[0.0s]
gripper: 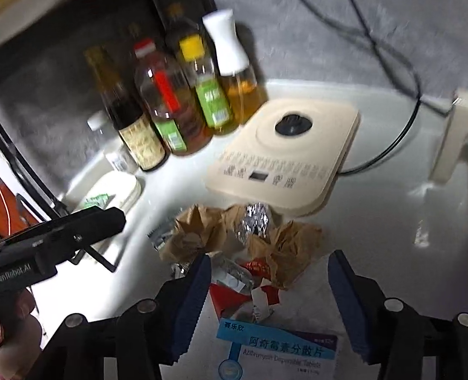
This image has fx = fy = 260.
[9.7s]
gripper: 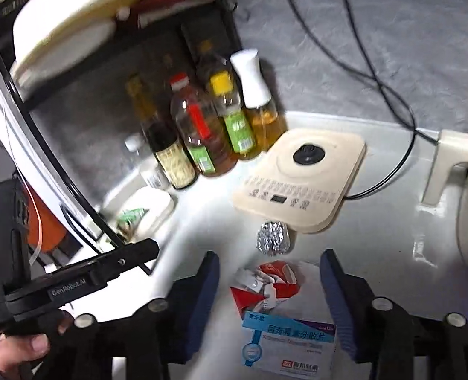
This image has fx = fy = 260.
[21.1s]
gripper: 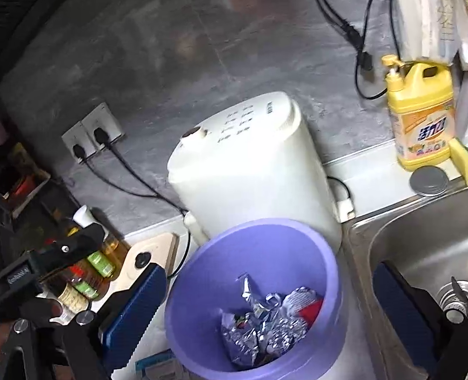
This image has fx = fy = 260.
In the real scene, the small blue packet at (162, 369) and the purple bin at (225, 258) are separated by 24.3 centimetres, point to point.
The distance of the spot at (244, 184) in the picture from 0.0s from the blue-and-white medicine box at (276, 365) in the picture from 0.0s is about 21.3 centimetres.
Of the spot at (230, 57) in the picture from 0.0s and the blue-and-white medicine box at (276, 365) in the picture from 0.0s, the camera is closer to the blue-and-white medicine box at (276, 365) in the picture from 0.0s.
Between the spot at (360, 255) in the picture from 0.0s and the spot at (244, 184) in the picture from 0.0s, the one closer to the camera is the spot at (360, 255) in the picture from 0.0s.
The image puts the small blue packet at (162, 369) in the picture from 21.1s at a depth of 35.7 centimetres.
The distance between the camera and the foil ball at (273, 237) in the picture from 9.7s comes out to 33.9 centimetres.
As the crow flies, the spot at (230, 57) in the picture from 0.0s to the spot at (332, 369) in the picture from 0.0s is 43.1 centimetres.
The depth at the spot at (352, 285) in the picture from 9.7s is 8.6 centimetres.
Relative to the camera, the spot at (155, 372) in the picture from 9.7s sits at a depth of 5.3 centimetres.
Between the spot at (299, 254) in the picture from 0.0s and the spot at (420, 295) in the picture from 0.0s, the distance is 12.7 centimetres.
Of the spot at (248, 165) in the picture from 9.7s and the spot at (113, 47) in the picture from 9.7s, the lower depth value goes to the spot at (113, 47) in the picture from 9.7s.
